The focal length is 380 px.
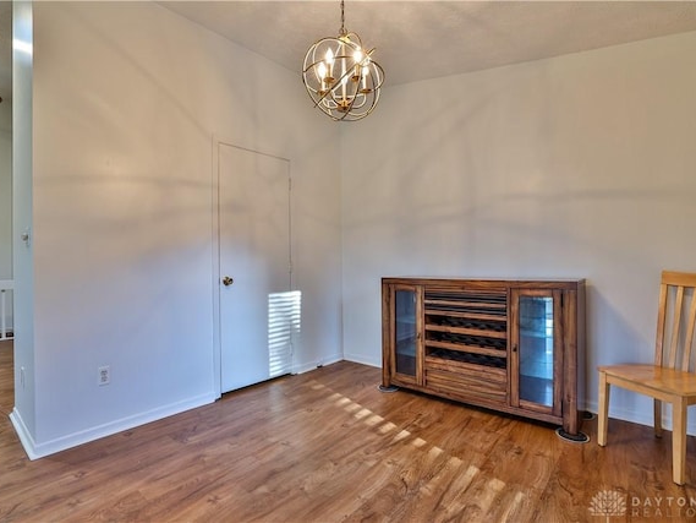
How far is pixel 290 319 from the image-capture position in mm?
3563

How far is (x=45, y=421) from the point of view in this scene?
2075mm

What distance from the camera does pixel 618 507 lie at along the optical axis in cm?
175

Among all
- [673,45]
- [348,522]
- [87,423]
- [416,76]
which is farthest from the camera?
[416,76]

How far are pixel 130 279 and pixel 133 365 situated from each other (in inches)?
22.5

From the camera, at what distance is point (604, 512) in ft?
5.61

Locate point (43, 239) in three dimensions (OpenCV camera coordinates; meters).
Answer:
(-1.72, -0.12, 2.06)

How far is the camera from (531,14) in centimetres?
251

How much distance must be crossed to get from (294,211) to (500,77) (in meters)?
2.13

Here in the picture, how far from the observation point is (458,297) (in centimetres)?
289

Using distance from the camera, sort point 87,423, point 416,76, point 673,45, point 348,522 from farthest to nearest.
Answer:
point 416,76 > point 673,45 > point 87,423 > point 348,522

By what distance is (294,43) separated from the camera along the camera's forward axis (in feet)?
9.79

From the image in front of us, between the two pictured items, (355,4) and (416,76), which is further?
(416,76)

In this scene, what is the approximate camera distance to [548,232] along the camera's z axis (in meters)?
3.03

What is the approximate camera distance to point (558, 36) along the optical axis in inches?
107

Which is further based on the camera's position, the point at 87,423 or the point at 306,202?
the point at 306,202

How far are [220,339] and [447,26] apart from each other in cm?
288

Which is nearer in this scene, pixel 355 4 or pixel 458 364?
pixel 355 4

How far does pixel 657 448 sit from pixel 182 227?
3372 mm

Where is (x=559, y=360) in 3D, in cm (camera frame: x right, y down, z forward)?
(135, 64, 247)

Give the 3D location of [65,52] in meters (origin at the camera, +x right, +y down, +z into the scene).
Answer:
(-1.65, -1.22, 2.13)

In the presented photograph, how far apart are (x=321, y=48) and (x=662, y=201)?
2.72 meters

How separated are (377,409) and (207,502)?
4.59ft
